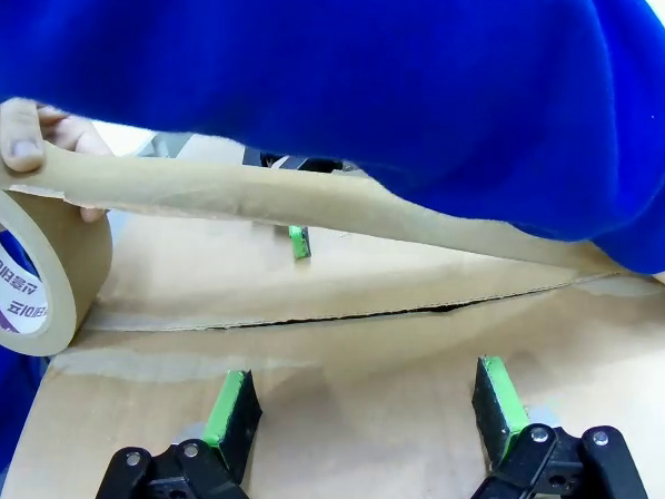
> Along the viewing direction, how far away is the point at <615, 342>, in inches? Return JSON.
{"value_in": 10.0}
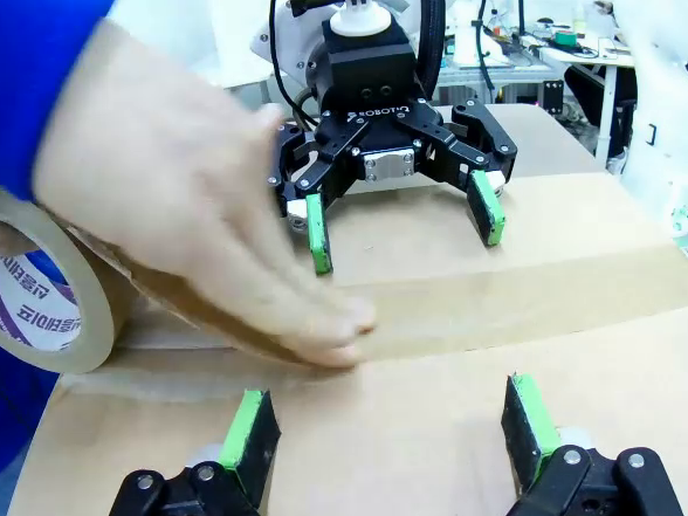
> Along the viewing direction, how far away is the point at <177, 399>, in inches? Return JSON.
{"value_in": 6.3}
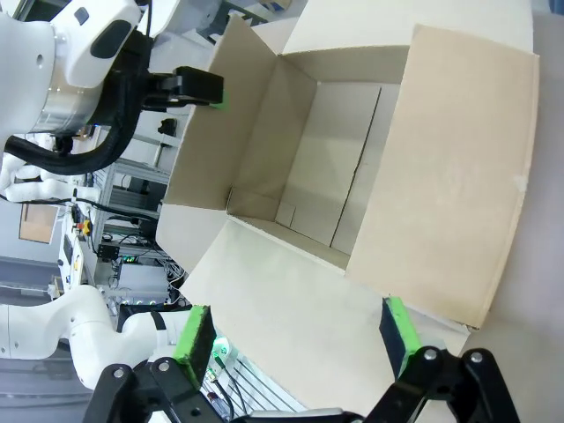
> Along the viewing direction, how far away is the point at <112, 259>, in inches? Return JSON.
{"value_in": 80.2}
